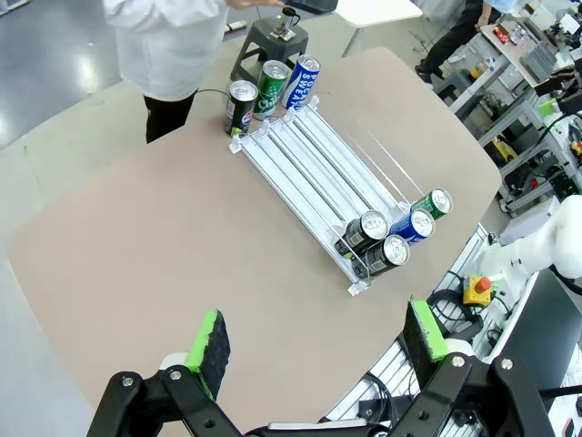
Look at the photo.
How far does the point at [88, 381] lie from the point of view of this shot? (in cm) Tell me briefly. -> Seen from the camera, the point at [88, 381] lies at a depth of 41.5 cm.
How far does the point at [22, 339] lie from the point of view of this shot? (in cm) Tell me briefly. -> Seen from the camera, the point at [22, 339] lies at a depth of 102.8 cm.
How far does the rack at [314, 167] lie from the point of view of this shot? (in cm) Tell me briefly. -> Seen from the camera, the rack at [314, 167] lies at a depth of 67.7 cm.
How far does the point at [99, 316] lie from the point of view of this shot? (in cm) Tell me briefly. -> Seen from the camera, the point at [99, 316] lies at a depth of 46.0 cm.
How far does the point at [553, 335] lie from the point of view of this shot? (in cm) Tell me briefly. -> Seen from the camera, the point at [553, 335] lies at a depth of 84.0 cm.
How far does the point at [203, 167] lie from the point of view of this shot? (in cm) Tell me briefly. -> Seen from the camera, the point at [203, 167] lies at a depth of 60.9 cm.
